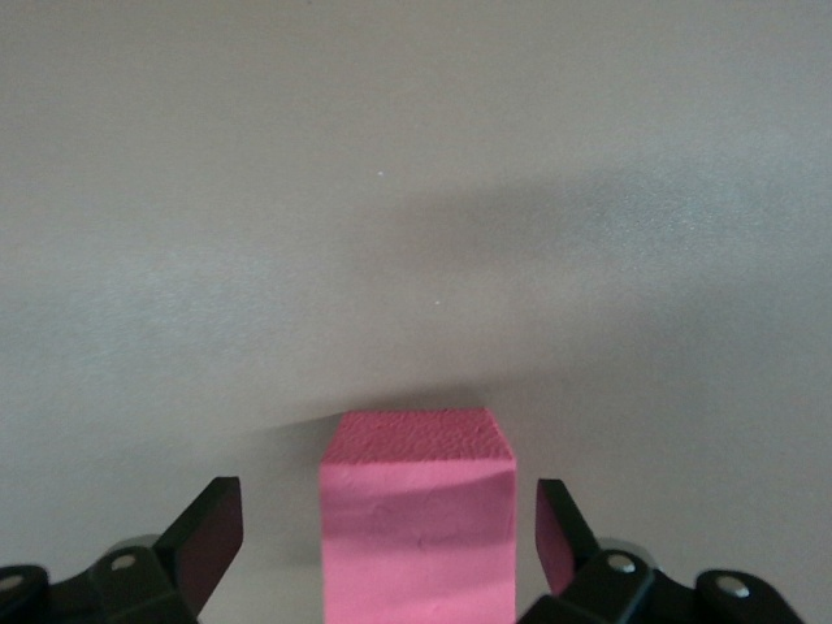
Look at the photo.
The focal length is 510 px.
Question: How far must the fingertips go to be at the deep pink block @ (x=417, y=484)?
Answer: 0.8 in

